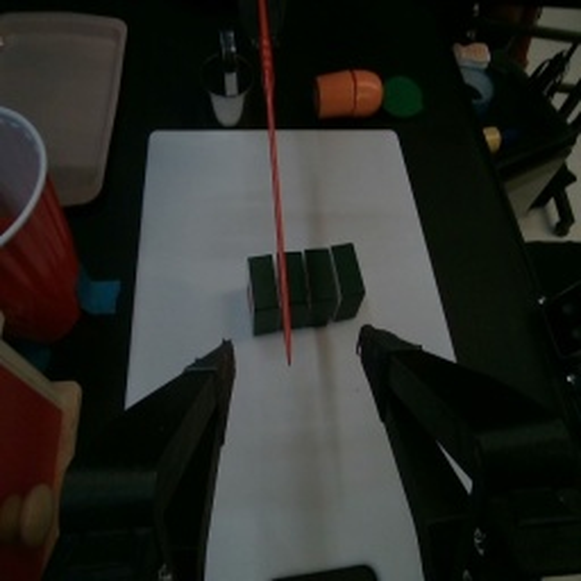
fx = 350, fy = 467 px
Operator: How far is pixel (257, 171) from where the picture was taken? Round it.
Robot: 14 inches
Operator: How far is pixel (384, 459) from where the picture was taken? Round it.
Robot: 10 inches
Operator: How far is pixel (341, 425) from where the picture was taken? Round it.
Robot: 11 inches
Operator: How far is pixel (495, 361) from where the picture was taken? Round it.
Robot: 12 inches
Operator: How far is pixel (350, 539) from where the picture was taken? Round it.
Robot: 9 inches
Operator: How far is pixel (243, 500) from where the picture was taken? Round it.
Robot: 10 inches
